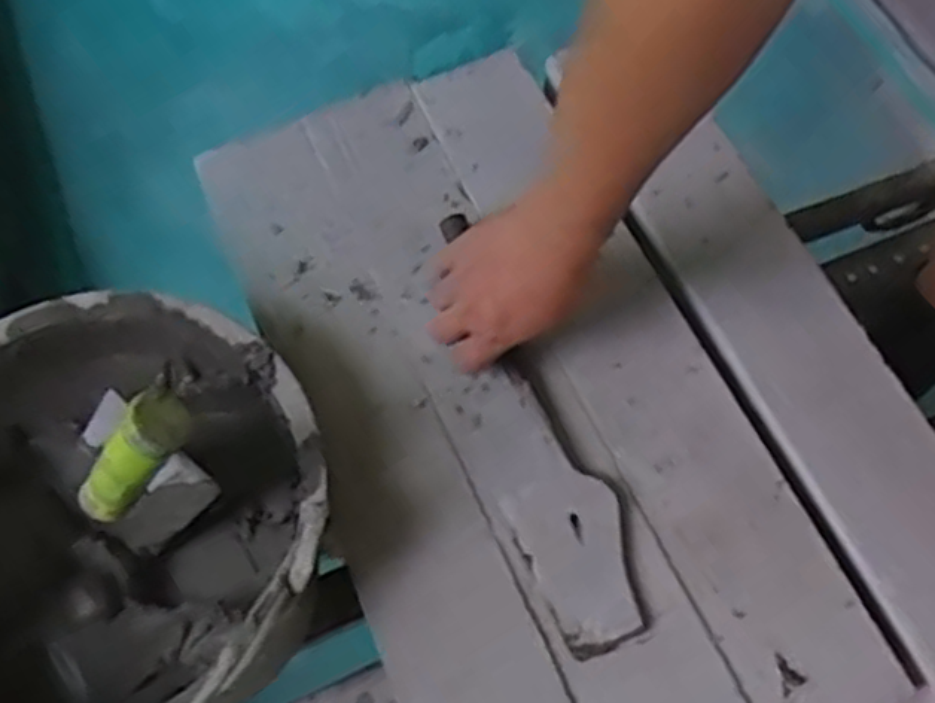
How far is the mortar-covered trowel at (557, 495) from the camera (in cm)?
66.9
